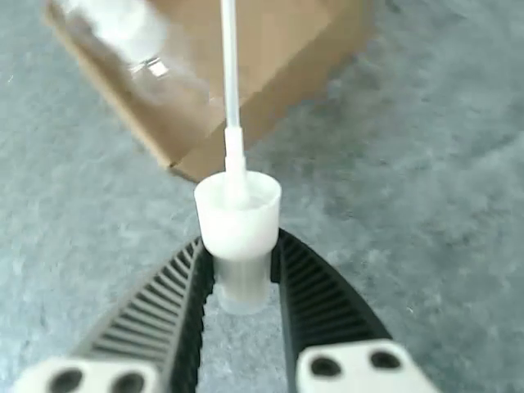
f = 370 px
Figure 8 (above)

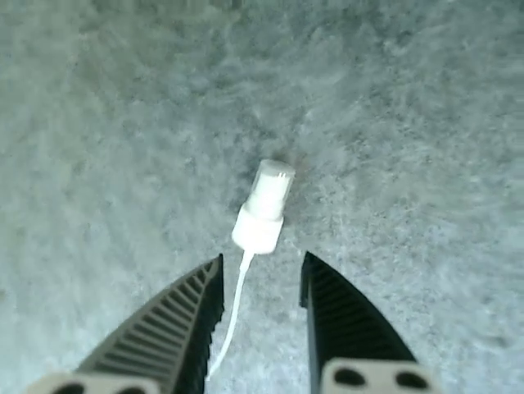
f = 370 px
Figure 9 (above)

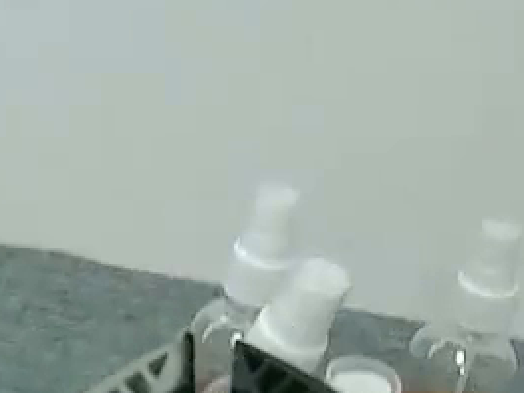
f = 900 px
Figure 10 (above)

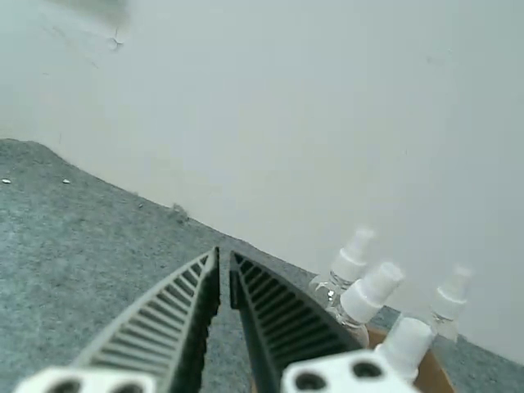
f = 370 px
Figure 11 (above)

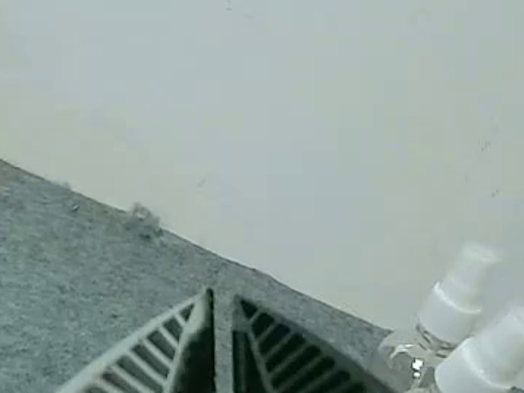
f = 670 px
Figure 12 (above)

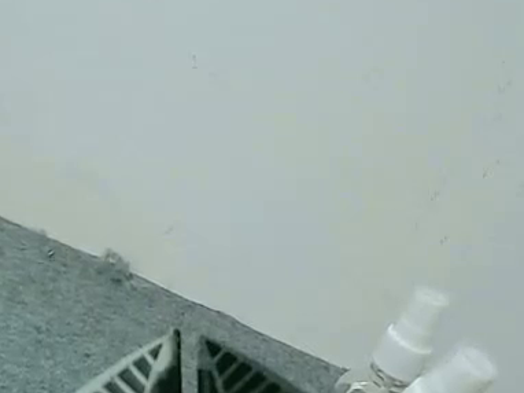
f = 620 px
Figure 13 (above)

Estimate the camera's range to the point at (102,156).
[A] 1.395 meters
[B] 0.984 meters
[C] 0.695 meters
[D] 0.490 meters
D
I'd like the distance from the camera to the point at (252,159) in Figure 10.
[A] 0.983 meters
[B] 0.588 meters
B
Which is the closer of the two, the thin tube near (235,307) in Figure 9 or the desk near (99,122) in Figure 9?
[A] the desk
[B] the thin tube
A
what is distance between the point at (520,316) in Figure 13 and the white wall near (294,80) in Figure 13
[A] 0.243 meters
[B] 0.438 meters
A
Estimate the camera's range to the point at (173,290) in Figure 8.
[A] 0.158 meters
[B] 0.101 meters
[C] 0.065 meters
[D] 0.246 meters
B
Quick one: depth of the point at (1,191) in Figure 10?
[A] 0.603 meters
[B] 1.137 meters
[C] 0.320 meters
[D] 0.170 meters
A
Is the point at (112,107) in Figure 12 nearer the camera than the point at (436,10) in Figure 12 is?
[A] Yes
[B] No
B
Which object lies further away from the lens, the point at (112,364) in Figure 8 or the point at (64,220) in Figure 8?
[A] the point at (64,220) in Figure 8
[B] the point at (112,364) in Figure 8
A
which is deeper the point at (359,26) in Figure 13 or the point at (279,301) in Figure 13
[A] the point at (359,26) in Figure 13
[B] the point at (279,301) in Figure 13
B
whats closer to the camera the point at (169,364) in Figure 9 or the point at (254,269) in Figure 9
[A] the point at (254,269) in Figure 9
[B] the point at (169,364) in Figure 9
B
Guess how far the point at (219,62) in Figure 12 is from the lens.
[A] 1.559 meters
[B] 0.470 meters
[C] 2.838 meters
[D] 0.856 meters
B
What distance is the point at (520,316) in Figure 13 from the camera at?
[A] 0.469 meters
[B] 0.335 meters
A
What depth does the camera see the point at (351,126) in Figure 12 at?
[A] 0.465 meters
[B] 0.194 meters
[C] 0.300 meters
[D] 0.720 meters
A
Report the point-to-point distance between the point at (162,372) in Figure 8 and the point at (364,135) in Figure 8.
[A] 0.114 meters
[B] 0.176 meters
B
